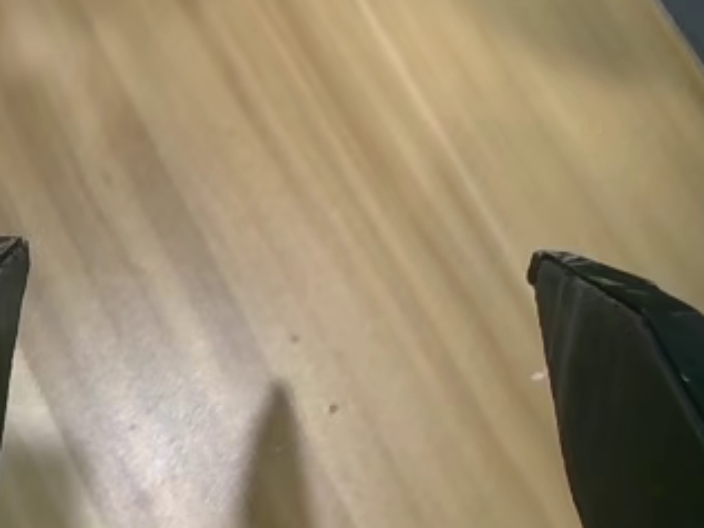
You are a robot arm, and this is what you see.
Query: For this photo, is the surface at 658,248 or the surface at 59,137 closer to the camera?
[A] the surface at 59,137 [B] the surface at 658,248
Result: A
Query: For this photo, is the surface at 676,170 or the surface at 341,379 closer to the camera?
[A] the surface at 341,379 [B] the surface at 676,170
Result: A
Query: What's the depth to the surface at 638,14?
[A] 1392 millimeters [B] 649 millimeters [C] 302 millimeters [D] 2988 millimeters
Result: C
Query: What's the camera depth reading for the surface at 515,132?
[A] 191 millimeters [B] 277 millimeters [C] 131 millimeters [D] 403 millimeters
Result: B
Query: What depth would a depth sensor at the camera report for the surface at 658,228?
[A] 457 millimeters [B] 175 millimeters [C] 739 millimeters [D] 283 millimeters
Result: D
